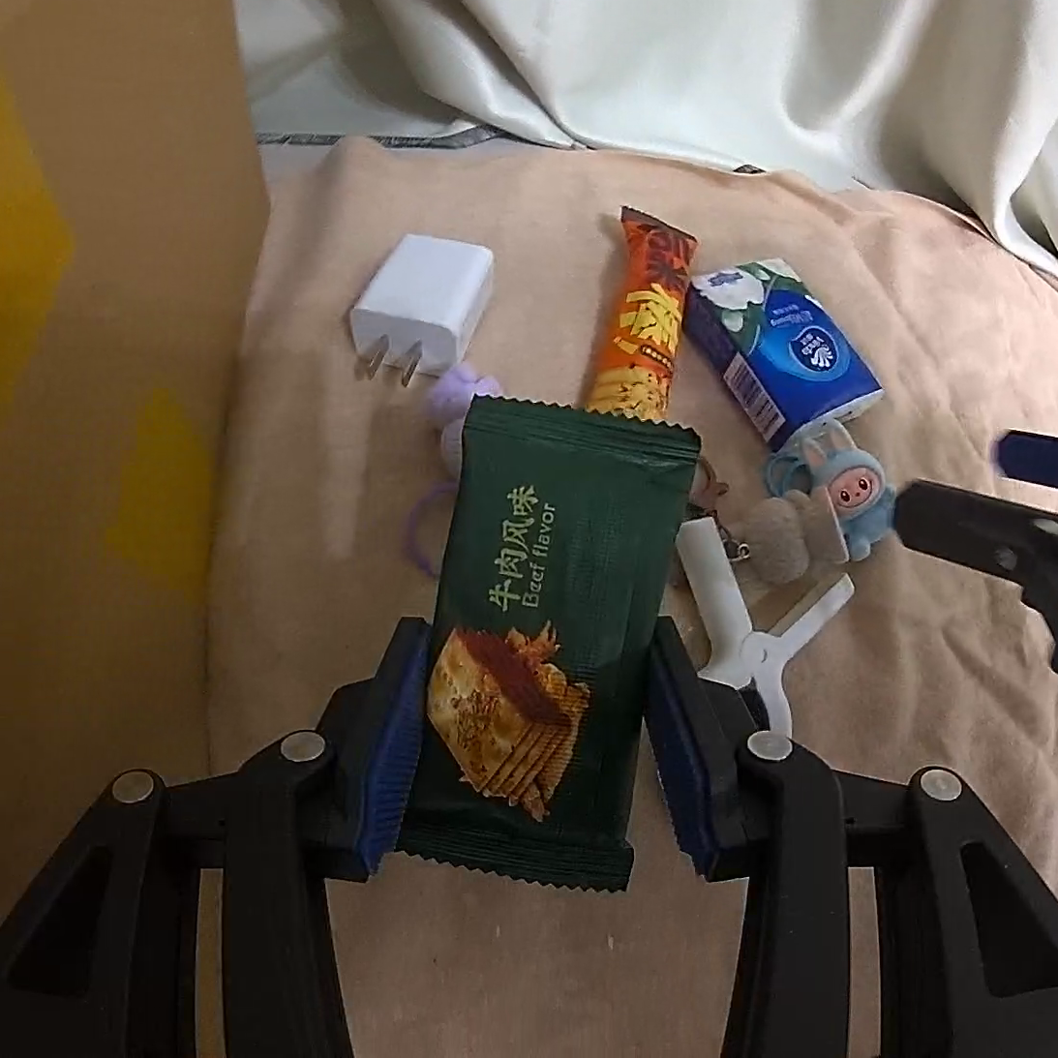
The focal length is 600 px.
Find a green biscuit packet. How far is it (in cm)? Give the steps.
Pixel: (570, 509)
Edge pixels: (433, 625), (646, 660)
Span in pixels = sqrt((646 - 433)^2 + (660 - 625)^2) = 216 px
True span: about 3.8 cm
Distance from the camera = focal length * true span / span in pixels = 600 * 3.8 / 216 = 10.6 cm
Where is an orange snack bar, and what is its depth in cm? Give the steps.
Pixel: (634, 370)
Edge pixels: (613, 309), (681, 322)
Span in pixels = sqrt((681 - 613)^2 + (322 - 309)^2) = 69 px
True span: about 2.3 cm
Distance from the camera = focal length * true span / span in pixels = 600 * 2.3 / 69 = 20.0 cm
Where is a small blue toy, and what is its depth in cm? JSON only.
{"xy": [828, 461], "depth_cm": 17.6}
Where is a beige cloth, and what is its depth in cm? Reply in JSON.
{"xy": [930, 667], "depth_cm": 16.9}
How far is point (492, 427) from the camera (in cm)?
10.7
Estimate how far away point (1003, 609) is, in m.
0.18
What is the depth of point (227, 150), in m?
0.16
